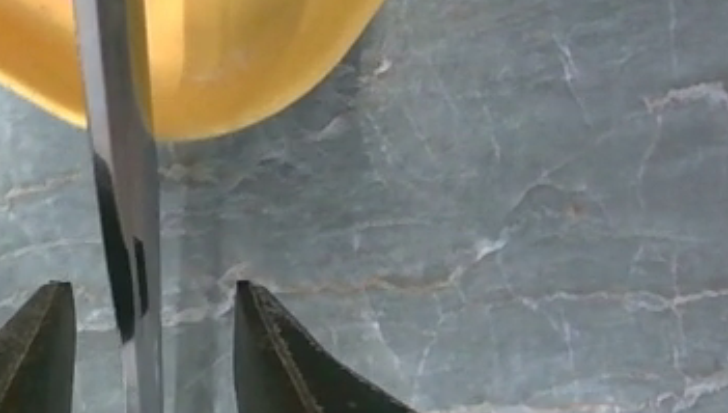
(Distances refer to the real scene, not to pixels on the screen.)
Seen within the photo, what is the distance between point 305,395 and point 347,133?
2.80 inches

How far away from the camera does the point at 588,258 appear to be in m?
0.178

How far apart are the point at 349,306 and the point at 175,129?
55 mm

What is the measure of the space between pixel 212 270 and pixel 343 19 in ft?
0.193

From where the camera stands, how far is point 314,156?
0.162 meters

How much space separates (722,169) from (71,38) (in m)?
0.115

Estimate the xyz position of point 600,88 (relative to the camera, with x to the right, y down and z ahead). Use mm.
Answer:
(38, -20, 163)

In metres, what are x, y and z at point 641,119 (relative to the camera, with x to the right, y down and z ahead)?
(0.046, -0.015, 0.166)

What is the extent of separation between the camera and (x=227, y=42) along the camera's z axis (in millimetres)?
144

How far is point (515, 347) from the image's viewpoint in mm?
186

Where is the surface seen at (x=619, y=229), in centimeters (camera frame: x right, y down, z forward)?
(4.5, 0.4, 17.6)

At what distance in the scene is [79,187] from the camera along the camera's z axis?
0.160 metres

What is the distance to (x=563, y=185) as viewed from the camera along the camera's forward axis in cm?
17.0

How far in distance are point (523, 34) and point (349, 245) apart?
0.048 metres

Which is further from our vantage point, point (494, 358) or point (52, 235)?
point (494, 358)

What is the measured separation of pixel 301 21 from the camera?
0.142 m

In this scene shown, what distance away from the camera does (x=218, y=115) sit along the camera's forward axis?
0.142 m

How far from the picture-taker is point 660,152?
0.169m
